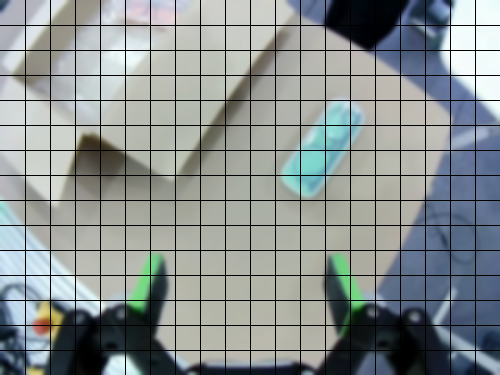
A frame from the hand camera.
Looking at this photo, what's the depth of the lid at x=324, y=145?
Its depth is about 39.7 centimetres.
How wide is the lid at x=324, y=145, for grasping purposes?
My estimate is 6.2 centimetres.
